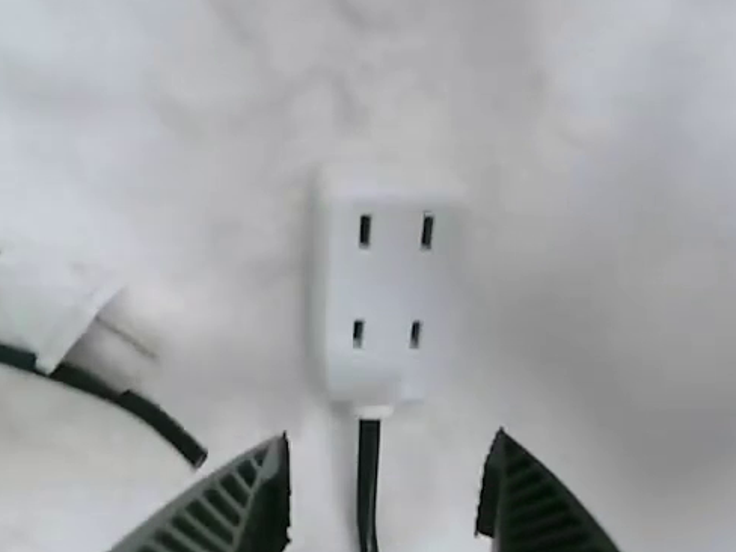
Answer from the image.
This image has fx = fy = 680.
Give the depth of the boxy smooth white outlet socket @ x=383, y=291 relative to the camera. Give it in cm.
16 cm.
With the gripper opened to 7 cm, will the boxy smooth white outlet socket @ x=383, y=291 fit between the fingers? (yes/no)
Yes.
